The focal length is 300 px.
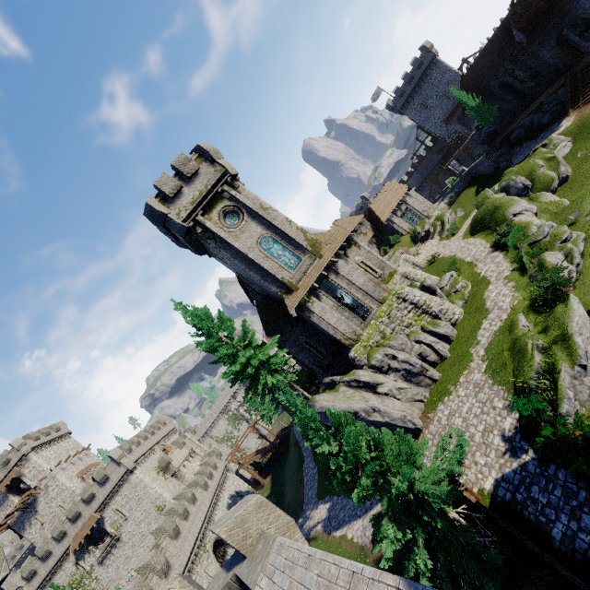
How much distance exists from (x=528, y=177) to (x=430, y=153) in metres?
40.2

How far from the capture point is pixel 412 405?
65.6 ft

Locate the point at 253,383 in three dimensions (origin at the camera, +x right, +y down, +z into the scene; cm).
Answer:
(-315, 661, 2214)

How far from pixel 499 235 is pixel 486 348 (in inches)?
461

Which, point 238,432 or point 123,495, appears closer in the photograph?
point 123,495

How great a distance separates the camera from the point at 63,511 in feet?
158

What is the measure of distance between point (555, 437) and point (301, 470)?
108 feet

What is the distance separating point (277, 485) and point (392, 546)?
41.6 metres

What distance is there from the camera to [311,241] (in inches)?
971

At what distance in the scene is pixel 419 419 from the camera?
19.4m

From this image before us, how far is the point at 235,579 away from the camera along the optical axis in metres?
7.41

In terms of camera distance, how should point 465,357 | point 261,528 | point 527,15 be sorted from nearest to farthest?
point 261,528 → point 465,357 → point 527,15

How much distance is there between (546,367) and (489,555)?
26.8ft

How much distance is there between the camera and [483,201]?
30.2 m

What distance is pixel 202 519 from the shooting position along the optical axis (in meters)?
32.4

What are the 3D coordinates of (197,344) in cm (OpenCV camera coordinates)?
(-730, 370, 2216)

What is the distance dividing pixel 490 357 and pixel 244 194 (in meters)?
21.3

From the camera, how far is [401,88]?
58125 millimetres

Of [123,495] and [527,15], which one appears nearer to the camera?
[527,15]

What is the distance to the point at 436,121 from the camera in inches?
2317

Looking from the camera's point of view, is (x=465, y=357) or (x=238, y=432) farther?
(x=238, y=432)

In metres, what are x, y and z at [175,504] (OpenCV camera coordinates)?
(-12.52, 21.99, 30.94)

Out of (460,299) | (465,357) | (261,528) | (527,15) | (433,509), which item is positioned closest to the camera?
(261,528)
